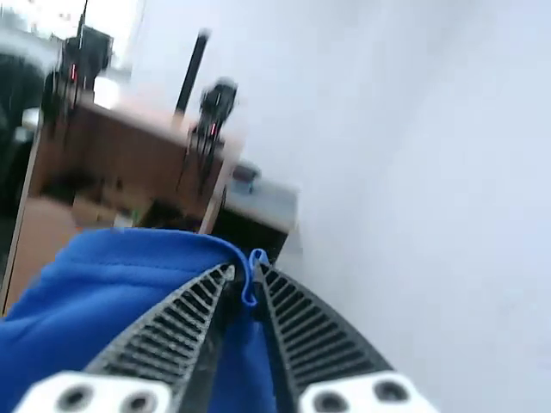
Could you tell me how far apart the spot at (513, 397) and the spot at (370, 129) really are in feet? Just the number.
2.9

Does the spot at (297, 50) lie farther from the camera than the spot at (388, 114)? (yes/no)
Yes

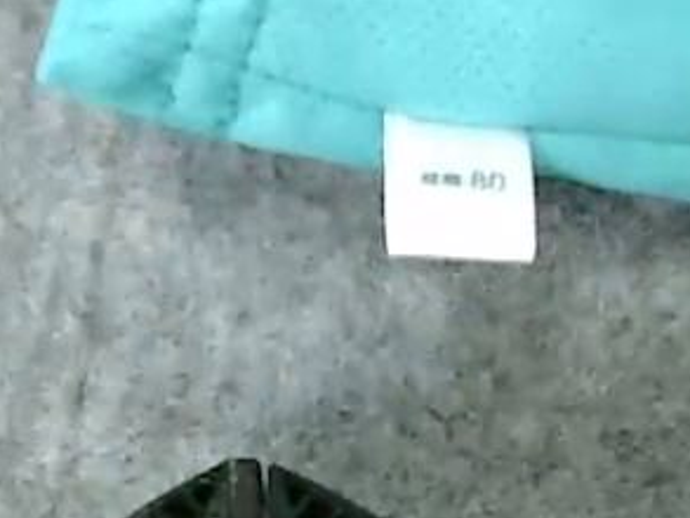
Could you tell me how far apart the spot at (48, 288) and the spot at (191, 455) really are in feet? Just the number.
0.1

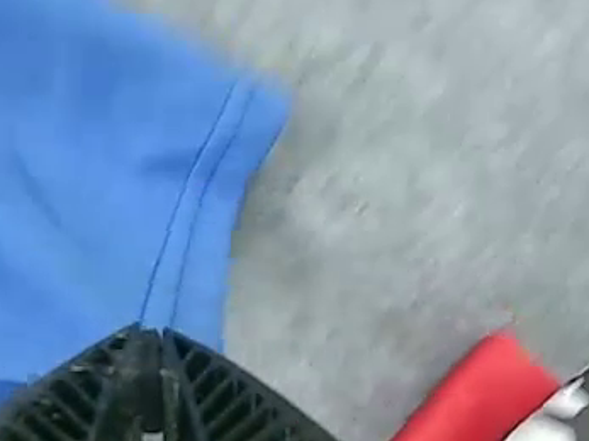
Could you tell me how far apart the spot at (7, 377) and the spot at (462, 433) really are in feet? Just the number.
0.5

